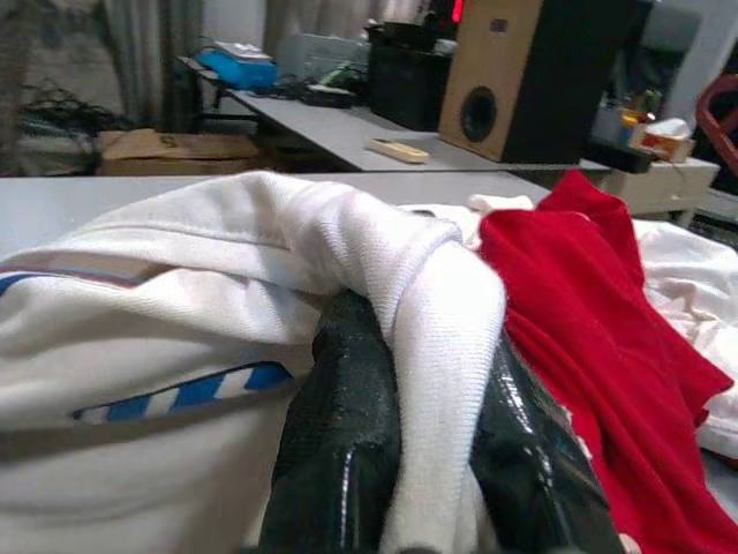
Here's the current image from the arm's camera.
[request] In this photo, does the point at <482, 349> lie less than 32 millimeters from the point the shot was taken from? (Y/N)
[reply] N
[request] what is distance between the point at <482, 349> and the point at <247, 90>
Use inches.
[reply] That's roughly 56.0 inches.
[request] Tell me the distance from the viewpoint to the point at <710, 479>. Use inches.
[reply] I'd estimate 11.1 inches.
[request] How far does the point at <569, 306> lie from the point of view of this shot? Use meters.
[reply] Close to 0.253 meters.
